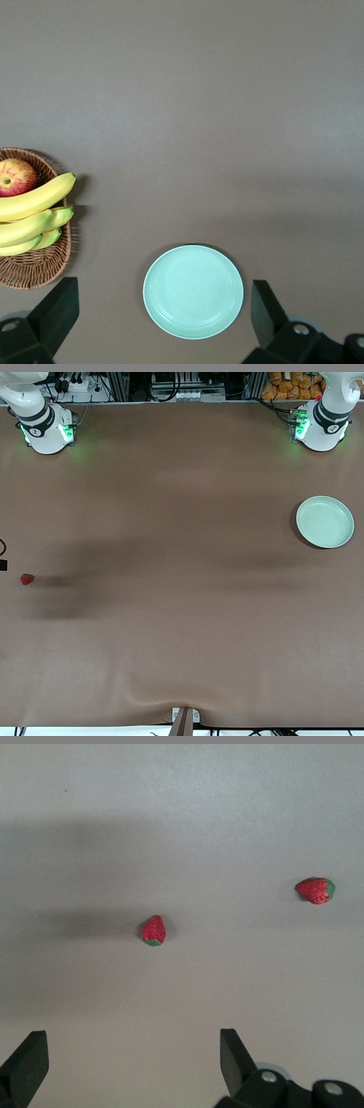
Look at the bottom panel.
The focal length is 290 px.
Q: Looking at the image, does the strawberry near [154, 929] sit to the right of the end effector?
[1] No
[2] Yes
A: 2
